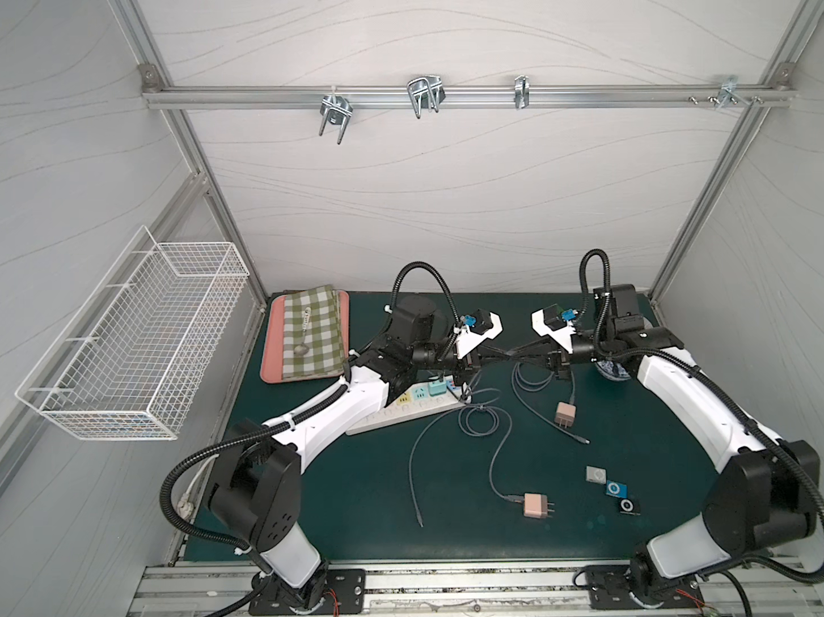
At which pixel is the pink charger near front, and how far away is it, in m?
(536, 505), 0.828 m
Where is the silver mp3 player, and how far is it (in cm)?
(593, 474), 89.0 cm
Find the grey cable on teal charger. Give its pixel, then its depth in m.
(412, 493), 0.874 m
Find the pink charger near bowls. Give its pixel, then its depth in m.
(565, 412), 0.975 m
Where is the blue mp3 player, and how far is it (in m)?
(614, 489), 0.864 m
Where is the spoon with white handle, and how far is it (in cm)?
(303, 350), 109.1 cm
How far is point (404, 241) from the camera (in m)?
1.174
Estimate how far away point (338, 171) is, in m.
0.972
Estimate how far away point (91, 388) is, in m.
0.623
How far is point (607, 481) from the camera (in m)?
0.876
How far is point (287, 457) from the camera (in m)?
0.447
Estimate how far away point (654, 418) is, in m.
0.561
